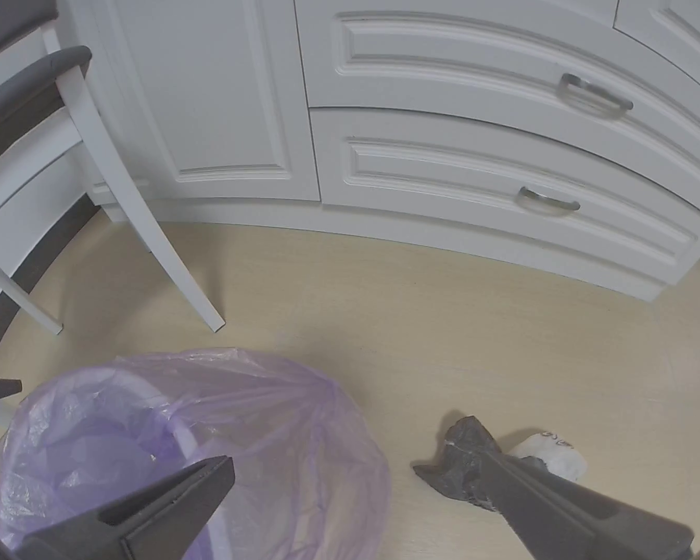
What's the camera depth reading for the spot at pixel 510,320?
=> about 426mm
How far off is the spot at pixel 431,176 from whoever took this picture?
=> about 428mm
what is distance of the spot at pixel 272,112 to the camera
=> about 408mm
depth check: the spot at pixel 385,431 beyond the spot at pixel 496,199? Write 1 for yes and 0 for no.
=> 0
